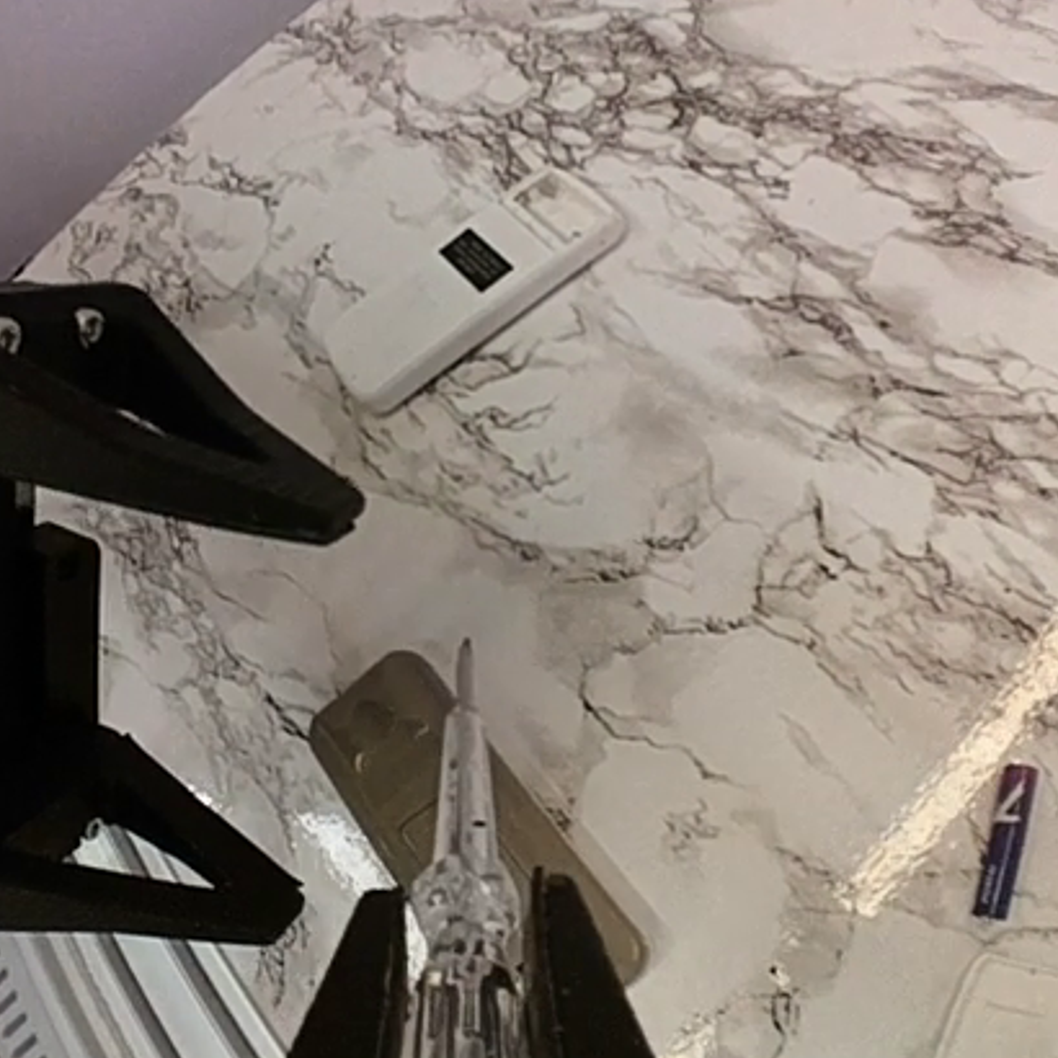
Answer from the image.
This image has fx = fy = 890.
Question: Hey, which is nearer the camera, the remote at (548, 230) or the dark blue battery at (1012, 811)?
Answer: dark blue battery

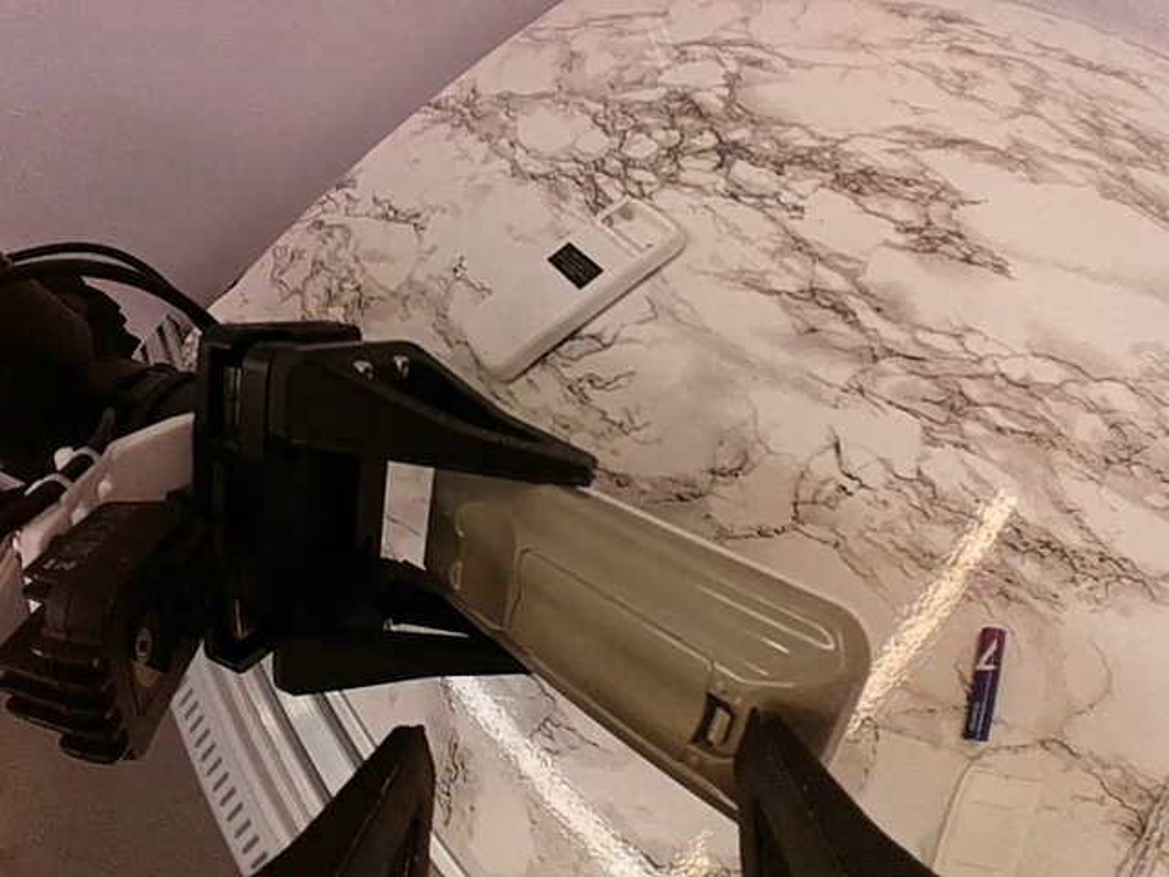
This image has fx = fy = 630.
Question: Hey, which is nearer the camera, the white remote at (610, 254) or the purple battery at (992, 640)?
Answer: purple battery

